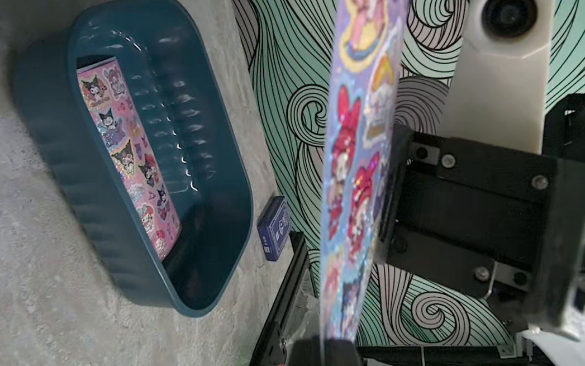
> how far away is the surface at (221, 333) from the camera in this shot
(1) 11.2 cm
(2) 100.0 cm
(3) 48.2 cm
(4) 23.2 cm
(3) 48.2 cm
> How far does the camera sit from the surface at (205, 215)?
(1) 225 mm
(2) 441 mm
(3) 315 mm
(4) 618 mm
(2) 441 mm
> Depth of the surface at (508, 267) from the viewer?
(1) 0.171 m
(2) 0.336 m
(1) 0.171 m
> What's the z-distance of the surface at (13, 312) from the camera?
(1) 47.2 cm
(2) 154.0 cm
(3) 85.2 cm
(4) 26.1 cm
(4) 26.1 cm
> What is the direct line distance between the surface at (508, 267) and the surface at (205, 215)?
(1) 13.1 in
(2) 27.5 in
(1) 13.1 in
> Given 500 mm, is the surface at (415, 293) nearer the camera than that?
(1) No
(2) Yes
(1) No
